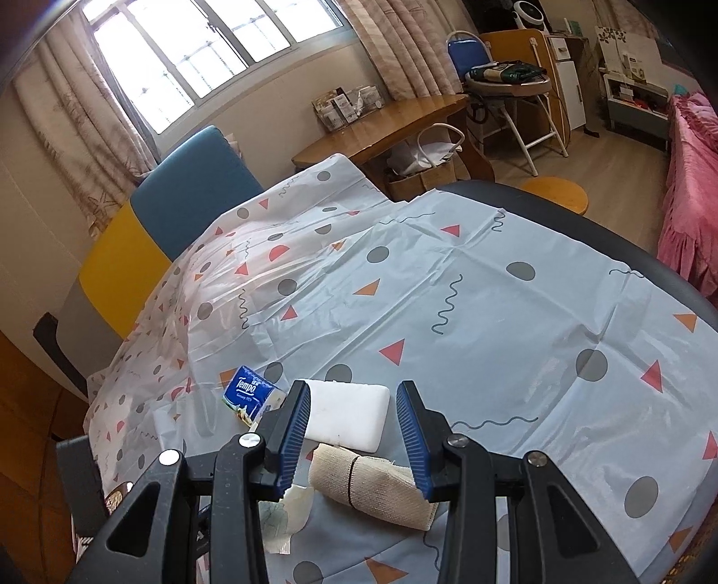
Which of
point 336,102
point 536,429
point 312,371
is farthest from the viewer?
point 336,102

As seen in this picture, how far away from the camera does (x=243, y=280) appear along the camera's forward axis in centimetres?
41.2

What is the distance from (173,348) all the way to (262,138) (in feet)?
2.940

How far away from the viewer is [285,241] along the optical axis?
45.8 cm

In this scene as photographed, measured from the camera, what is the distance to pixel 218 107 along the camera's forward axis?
2.592ft

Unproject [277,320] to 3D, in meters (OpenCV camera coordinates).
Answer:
(-0.104, 0.009, 0.371)

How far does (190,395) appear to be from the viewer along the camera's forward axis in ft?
1.073

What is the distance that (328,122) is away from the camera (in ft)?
3.125

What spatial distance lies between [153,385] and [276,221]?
482 mm

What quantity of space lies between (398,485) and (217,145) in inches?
37.26

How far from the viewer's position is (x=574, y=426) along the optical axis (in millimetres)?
139

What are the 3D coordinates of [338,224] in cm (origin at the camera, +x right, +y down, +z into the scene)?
(-2.6, -15.6, 46.6)

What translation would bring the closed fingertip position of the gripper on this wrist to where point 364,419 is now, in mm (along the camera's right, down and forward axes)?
(8, 49, 84)

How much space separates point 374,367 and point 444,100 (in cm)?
90.2

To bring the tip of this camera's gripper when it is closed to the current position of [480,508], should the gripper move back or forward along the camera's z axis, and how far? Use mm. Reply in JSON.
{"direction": "back", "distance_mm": 77}

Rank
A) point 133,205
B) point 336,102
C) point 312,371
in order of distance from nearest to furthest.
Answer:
point 312,371 → point 133,205 → point 336,102

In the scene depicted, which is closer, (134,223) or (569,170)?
(134,223)

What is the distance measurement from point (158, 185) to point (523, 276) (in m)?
0.975

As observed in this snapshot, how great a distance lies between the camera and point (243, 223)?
0.607m

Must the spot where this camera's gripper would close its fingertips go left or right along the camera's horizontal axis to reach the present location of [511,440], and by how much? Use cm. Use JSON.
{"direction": "right", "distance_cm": 11.5}

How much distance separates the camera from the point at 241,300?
1.291 feet

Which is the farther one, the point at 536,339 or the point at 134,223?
the point at 134,223

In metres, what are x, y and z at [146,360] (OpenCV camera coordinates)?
(-0.569, 0.128, 0.601)

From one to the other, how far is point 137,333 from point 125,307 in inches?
4.42

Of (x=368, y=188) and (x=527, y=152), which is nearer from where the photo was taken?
(x=368, y=188)

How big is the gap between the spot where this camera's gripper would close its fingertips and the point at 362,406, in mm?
101

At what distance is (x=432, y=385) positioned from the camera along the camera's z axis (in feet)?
0.728
